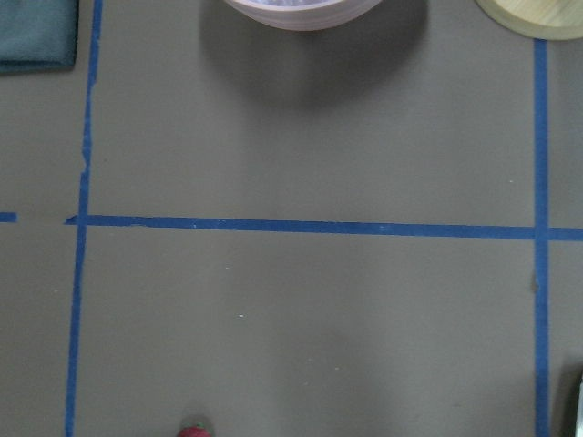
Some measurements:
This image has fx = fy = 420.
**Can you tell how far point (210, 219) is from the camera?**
about 37.8 centimeters

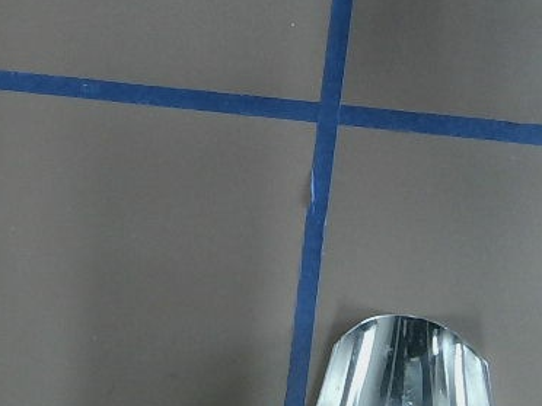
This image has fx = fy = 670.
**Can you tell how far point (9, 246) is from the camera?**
about 34.7 centimeters

